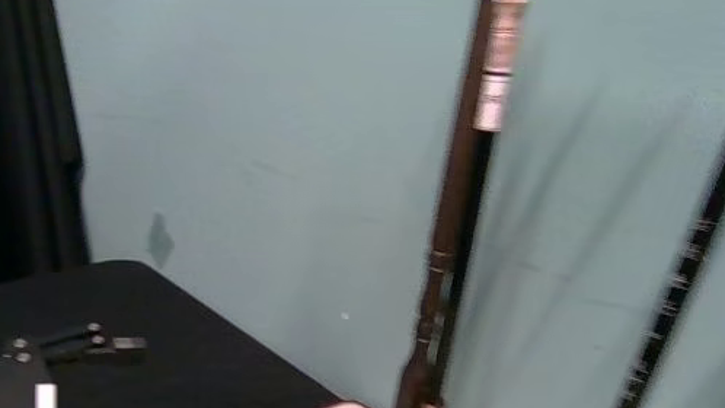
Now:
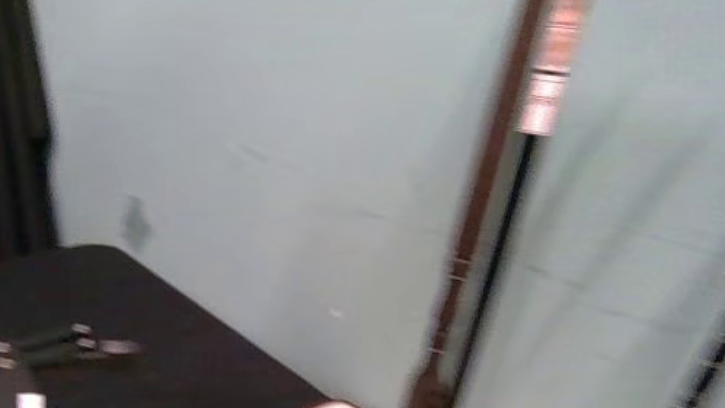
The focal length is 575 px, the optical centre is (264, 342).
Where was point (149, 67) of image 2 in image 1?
[167, 91]
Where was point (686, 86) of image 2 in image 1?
[652, 83]
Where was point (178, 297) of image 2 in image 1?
[198, 308]
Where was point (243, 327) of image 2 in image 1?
[259, 333]
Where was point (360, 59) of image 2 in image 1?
[356, 73]
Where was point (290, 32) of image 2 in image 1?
[292, 52]
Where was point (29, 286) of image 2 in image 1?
[59, 299]
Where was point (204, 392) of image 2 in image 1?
[219, 394]
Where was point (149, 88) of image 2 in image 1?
[168, 110]
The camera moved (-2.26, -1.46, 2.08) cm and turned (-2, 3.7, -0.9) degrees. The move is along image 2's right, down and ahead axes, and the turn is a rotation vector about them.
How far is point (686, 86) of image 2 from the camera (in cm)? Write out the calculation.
In image 1: (652, 83)
Lens distortion: small
Corrected for the turn = (652, 83) rotated by (2, -3.7, 0.9) degrees = (610, 75)
Shift in x = 610 - 686 = -76 px
Pixels from centre = 610 - 264 = 346 px
Depth = (focal length · move right - pixels from centre · move ahead) / shift = (575 · (-2.26) - 346 · 2.08) / (-76) = (-1299.5 - 719.68) / (-76) = -2019.18 / (-76) = 26.6 cm
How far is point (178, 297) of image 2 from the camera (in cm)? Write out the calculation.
In image 1: (198, 308)
Lens distortion: small
Corrected for the turn = (198, 308) rotated by (2, -3.7, 0.9) degrees = (161, 286)
Shift in x = 161 - 178 = -17 px
Pixels from centre = 161 - 264 = -103 px
Depth = (focal length · move right - pixels from centre · move ahead) / shift = (575 · (-2.26) - (-103) · 2.08) / (-17) = (-1299.5 - (-214.24)) / (-17) = -1085.26 / (-17) = 63.8 cm
